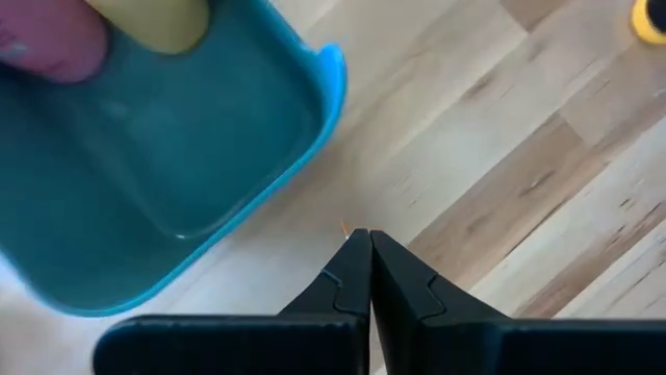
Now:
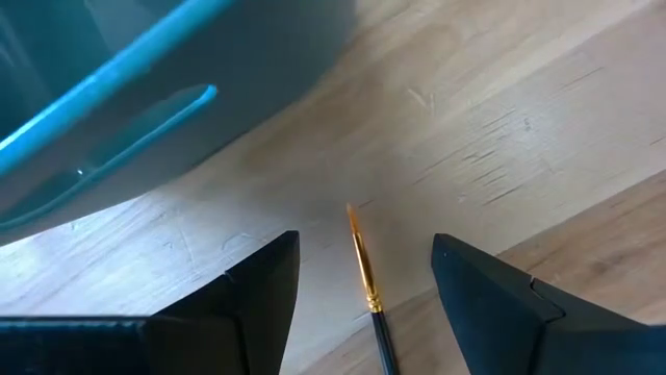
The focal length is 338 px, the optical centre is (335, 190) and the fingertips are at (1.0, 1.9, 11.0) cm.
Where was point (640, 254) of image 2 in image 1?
[489, 216]
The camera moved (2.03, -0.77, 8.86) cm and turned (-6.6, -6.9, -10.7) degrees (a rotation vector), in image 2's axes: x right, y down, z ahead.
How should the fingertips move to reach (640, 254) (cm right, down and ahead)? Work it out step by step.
In image 1: (489, 216)
Lens distortion: small
With the camera's turn undone = (489, 216) rotated by (6.6, 6.9, 10.7) degrees = (535, 211)
Parallax in x = 535 - 640 = -105 px
Pixels from centre = 535 - 335 = 200 px
Depth = (focal length * move right - pixels from centre * move ahead) / parallax = (338 * 2.03 - 200 * 8.86) / (-105) = (686.14 - 1772) / (-105) = -1085.86 / (-105) = 10.3 cm
Right of the camera = (x - centre x) * depth / focal length = (640 - 335) * 10.3 / 338 = 9.3 cm
Down from the camera = (y - centre y) * depth / focal length = (254 - 190) * 10.3 / 338 = 2.0 cm
From the fingertips = (right, down, depth) - fingertips = (9.3, 2.0, 10.3) - (1.0, 1.9, 11.0) = (8.3, 0.1, -0.7) cm
Between the fingers? no
